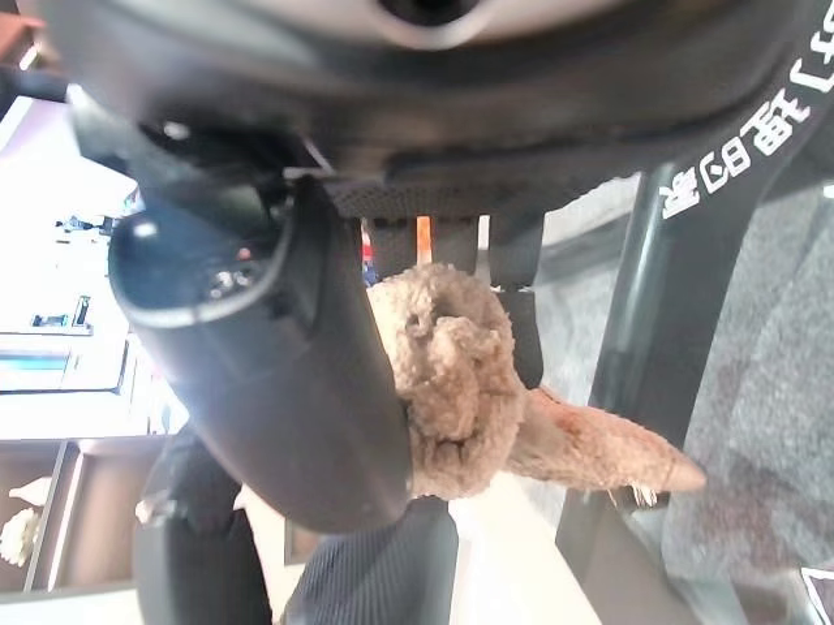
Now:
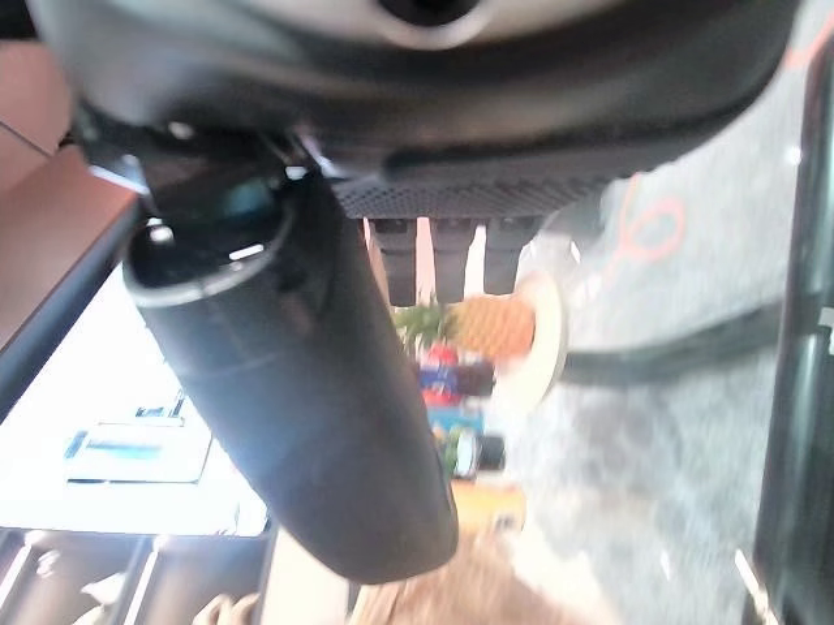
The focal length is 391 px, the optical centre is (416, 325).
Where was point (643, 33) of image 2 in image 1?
on the gripper
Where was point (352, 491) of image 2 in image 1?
on the gripper
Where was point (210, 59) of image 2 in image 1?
on the gripper
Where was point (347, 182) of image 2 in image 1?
on the gripper
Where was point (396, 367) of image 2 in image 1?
moved
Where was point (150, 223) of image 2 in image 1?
on the gripper
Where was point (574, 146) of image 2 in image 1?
on the gripper
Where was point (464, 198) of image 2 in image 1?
on the gripper
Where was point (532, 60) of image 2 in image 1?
on the gripper
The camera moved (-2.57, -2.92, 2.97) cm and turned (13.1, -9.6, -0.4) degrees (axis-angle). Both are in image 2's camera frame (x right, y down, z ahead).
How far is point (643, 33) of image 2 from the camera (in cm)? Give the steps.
In image 1: it moves with the camera, so can't triangulate
Depth by eye ≈ 4.0 cm
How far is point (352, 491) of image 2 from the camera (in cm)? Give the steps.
In image 1: it moves with the camera, so can't triangulate
Depth by eye ≈ 7.9 cm
